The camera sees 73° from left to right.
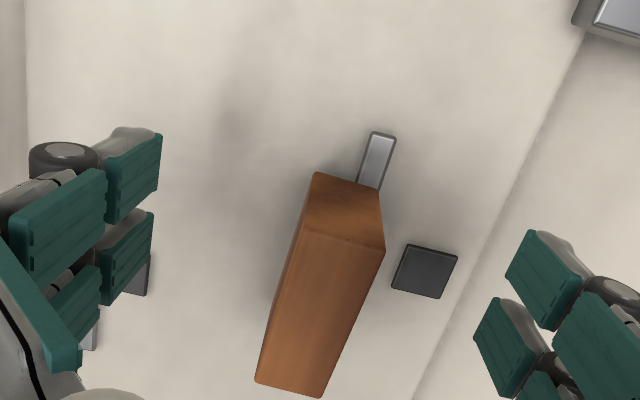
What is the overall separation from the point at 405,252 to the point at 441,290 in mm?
28

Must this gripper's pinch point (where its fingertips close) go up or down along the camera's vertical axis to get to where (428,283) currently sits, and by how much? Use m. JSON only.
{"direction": "down", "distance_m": 0.026}

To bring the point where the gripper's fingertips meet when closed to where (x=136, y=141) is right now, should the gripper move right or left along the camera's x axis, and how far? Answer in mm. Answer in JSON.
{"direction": "left", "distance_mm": 56}

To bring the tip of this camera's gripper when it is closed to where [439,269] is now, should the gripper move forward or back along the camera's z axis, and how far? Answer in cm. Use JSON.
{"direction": "forward", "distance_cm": 6.1}

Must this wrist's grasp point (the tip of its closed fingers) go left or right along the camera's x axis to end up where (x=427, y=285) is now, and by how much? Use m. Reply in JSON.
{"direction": "right", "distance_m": 0.049}

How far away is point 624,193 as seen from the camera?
0.674 ft

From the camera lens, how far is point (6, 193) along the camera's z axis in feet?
0.285

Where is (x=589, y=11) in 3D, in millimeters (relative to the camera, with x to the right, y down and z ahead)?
(96, -67, 155)

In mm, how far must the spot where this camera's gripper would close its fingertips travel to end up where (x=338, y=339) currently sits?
43

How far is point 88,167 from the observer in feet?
0.339

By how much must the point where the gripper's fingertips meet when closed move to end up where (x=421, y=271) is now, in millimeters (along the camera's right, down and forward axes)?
(45, 20, 62)

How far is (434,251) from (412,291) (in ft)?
0.079

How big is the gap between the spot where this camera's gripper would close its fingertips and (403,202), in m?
0.063

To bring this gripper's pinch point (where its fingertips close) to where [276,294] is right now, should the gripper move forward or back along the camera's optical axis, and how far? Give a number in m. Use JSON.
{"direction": "forward", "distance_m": 0.051}

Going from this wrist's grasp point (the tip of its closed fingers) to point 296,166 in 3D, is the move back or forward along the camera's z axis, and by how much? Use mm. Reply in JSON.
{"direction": "forward", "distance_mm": 46}

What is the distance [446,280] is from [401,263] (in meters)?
0.024

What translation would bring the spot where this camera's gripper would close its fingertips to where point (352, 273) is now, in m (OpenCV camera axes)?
(0.007, 0.011, 0.004)

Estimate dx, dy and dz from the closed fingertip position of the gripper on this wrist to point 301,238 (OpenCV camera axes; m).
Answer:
(-0.010, -0.002, 0.000)

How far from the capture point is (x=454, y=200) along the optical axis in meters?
0.198

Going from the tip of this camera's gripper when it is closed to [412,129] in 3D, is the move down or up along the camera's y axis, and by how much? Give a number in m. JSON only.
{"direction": "up", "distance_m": 0.045}
